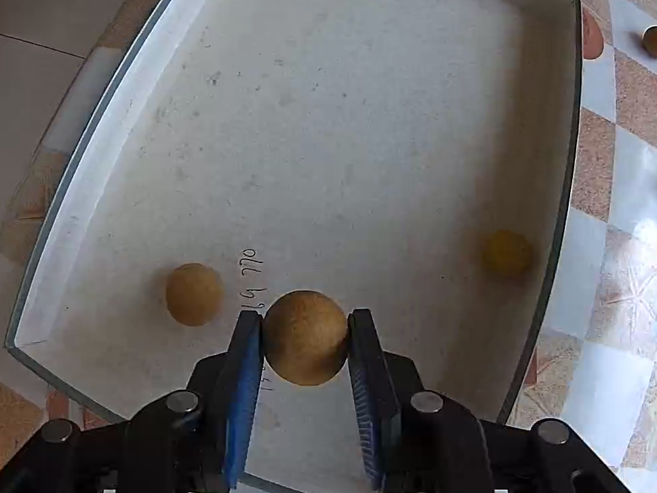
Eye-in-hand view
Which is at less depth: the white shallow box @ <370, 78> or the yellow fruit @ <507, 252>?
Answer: yellow fruit
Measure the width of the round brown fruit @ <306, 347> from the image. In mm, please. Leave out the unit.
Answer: 21
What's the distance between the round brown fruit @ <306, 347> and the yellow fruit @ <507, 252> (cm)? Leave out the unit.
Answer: 11.5
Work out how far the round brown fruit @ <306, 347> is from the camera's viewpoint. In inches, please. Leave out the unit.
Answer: 4.1
